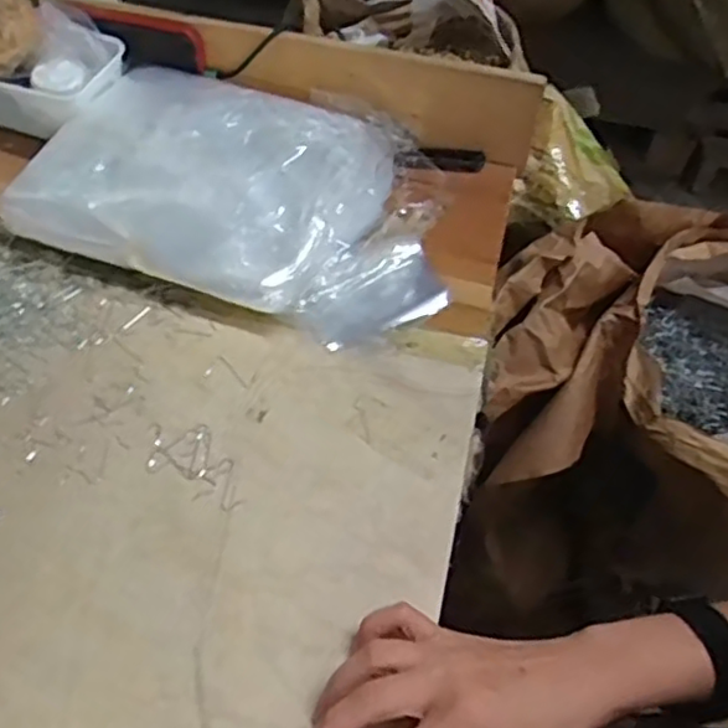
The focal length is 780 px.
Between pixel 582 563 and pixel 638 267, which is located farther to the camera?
pixel 582 563

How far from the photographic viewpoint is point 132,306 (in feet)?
1.88

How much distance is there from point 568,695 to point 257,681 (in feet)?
0.54

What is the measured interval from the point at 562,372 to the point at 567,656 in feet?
0.90

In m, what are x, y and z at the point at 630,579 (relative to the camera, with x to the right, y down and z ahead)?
(0.268, 0.217, 0.782)

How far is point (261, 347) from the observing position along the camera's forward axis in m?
0.56

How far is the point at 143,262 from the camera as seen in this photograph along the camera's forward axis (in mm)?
560

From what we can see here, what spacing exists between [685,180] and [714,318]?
1073 millimetres

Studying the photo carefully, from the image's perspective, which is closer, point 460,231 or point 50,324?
point 50,324

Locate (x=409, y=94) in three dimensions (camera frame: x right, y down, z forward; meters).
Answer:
(0.038, -0.225, 0.645)

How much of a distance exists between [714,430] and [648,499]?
3.47 inches

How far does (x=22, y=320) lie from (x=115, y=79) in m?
0.23

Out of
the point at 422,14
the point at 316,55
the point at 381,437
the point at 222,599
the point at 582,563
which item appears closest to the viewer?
the point at 222,599

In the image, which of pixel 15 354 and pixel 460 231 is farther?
pixel 460 231

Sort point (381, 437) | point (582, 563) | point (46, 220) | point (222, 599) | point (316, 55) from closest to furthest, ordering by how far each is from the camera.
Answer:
point (222, 599)
point (381, 437)
point (46, 220)
point (316, 55)
point (582, 563)

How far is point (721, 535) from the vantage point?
643 millimetres

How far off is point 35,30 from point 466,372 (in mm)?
440

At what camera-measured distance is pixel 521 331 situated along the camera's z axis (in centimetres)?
62.6

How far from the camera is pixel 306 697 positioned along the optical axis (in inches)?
16.47

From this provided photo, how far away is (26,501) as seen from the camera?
47.8 centimetres

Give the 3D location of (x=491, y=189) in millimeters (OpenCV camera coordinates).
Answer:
(109, -149, 660)

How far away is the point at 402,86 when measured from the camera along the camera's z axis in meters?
0.64

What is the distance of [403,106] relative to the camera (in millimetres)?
658
